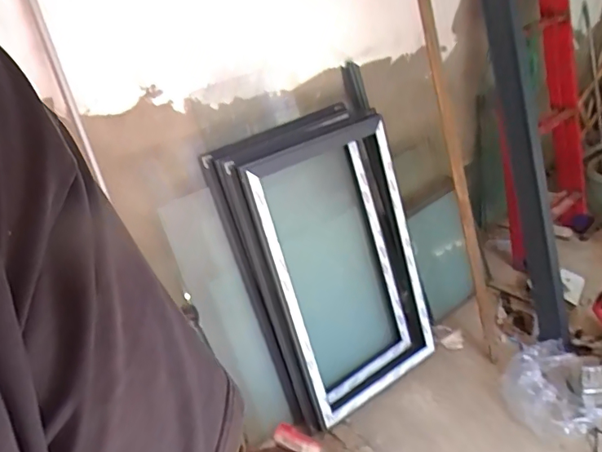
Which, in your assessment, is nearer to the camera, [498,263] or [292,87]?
[292,87]

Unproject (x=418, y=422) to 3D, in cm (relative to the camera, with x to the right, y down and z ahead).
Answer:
(40.5, 67.8, 178.1)

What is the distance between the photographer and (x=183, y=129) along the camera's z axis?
57.04 inches

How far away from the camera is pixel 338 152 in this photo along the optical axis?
1.622 metres

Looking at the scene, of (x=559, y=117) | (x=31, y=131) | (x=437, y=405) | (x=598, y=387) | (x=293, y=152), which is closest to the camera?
(x=31, y=131)

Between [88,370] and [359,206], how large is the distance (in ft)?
5.023

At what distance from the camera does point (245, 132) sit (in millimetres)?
1524

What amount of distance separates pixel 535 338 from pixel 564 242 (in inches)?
30.64

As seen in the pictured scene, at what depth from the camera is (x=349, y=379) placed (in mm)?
1730

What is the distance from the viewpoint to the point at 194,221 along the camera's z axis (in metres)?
1.533

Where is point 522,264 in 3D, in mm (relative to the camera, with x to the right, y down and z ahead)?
(959, 168, 2231)

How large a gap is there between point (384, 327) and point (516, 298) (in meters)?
0.586

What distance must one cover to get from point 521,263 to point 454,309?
0.370m

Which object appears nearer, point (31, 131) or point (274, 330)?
point (31, 131)

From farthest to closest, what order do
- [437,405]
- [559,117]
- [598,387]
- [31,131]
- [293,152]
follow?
[559,117], [437,405], [598,387], [293,152], [31,131]

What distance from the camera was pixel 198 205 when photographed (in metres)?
1.516

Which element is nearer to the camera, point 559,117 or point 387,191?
point 387,191

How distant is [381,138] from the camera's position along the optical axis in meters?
1.625

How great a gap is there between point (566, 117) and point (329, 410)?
152.7cm

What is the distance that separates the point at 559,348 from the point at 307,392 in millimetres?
848

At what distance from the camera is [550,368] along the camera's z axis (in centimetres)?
165.5

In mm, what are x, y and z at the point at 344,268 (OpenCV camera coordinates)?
(149, 147, 1763)

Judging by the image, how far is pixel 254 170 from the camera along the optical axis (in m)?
1.414
